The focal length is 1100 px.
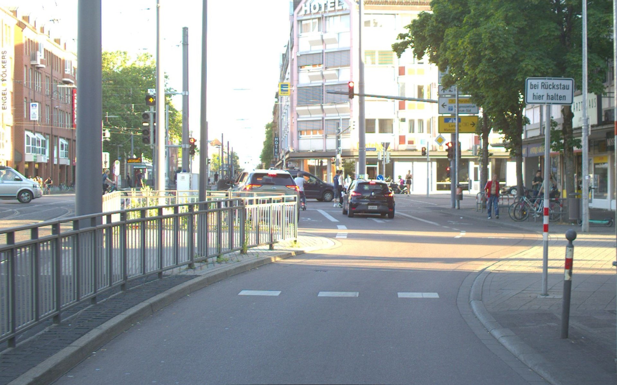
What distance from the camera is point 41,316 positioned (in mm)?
9387

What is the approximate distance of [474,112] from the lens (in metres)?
52.9

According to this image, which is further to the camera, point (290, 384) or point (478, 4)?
point (478, 4)

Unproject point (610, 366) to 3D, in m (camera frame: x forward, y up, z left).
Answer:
(8.69, -1.40, -2.40)

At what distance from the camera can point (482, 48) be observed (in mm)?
32343

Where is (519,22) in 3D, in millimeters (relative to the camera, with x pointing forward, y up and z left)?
(32336, 4848, -6252)

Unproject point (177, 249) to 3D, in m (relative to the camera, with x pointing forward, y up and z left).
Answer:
(14.77, -0.81, 1.72)

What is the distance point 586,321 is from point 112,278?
5066mm

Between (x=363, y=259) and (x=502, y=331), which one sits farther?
(x=363, y=259)

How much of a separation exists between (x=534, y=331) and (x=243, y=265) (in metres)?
7.09

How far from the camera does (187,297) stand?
13200mm

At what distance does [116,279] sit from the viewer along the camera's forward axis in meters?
12.2

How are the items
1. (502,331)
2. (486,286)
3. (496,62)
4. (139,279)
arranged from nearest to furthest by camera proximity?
(502,331) → (139,279) → (486,286) → (496,62)

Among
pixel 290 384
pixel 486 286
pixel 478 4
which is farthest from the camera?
pixel 478 4

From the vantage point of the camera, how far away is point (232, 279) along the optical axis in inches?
618

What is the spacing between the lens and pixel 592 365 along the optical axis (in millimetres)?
8409

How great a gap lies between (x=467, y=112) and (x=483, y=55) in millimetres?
20077

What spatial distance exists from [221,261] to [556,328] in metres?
7.52

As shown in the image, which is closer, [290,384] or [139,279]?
[290,384]

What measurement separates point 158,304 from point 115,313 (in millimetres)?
1046

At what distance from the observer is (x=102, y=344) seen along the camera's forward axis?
9.38 meters

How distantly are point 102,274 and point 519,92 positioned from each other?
2776cm

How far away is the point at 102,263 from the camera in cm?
1154
